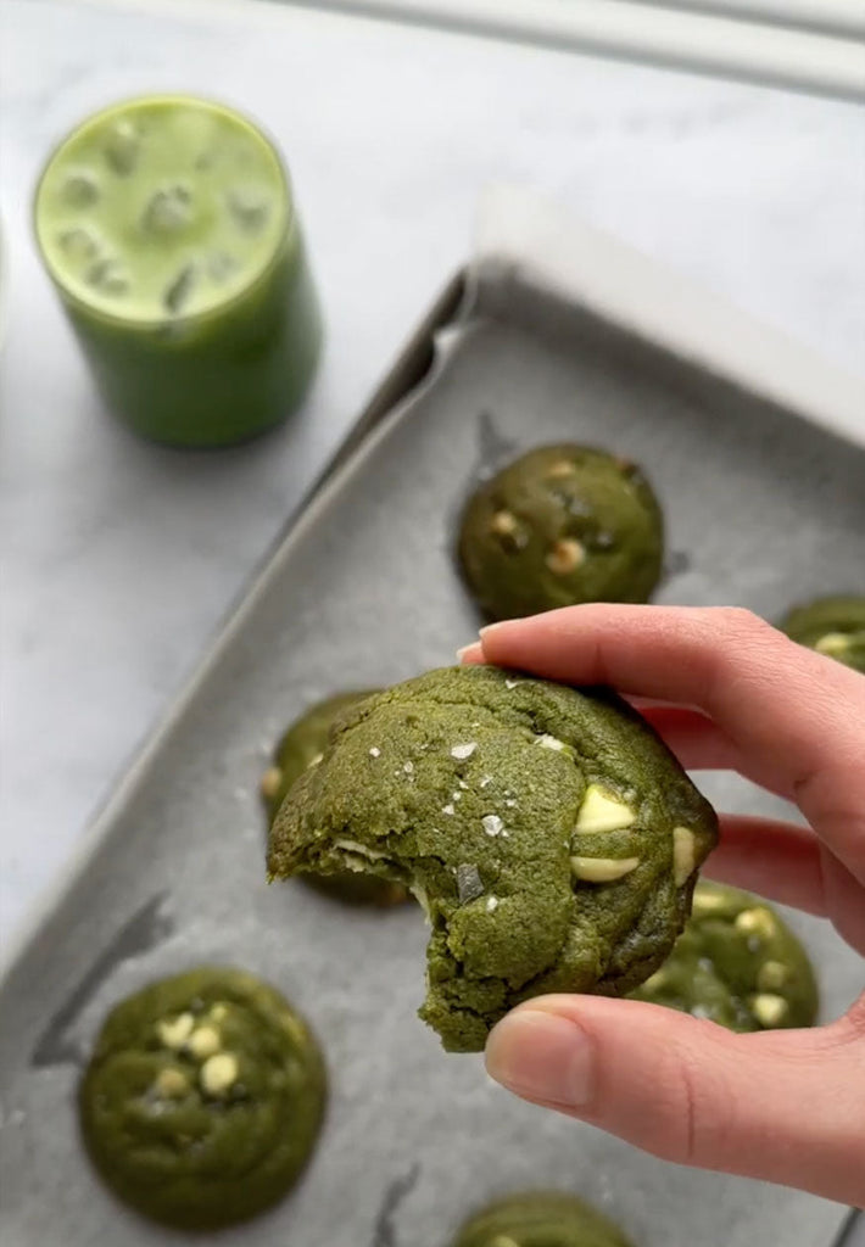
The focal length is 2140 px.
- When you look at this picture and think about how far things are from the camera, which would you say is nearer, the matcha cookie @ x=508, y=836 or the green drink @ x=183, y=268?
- the matcha cookie
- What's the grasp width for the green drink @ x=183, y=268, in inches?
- 2.4 in
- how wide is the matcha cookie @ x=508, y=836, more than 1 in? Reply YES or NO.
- YES
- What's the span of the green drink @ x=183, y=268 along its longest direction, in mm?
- 90 mm
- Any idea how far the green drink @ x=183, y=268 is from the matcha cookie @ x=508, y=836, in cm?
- 19.9 cm
